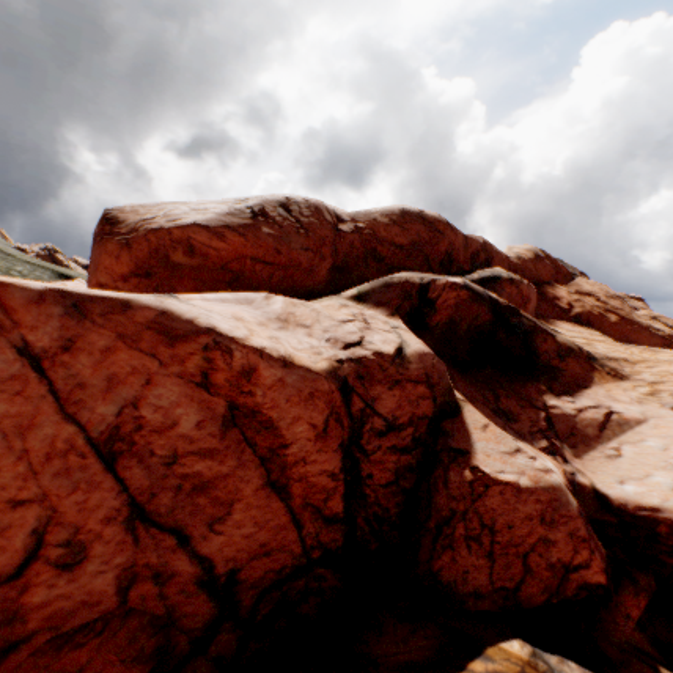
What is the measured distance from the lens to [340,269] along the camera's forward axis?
85.9ft

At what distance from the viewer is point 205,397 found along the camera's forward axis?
13.9 m

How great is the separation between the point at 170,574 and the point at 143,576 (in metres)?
0.73

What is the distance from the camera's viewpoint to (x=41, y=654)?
10.4 metres

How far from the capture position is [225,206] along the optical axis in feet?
82.9

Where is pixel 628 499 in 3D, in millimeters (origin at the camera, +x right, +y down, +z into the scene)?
(9251, 5174, 15428)

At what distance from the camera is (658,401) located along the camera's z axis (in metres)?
20.2

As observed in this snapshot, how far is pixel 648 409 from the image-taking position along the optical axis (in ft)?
64.1

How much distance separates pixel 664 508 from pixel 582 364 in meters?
8.81

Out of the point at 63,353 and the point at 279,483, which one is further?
the point at 279,483

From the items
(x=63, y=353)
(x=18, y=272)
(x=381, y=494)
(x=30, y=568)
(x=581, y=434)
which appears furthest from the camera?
(x=18, y=272)

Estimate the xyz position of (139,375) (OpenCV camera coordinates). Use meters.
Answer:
(-5.12, 1.04, 13.10)

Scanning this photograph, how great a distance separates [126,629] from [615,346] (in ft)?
85.2

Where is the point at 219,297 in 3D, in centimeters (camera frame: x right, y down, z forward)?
(-425, -134, 1857)

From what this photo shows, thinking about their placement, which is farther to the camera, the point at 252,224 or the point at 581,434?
the point at 252,224

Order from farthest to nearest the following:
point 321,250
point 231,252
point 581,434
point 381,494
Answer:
point 321,250
point 231,252
point 581,434
point 381,494

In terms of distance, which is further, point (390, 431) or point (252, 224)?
point (252, 224)

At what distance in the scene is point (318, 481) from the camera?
1476 cm

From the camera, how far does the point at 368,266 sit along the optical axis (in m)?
26.6

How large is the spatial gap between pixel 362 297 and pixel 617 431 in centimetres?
1151

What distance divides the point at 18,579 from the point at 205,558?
4350 millimetres

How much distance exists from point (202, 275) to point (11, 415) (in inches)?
527

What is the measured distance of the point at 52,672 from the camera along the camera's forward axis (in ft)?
33.7
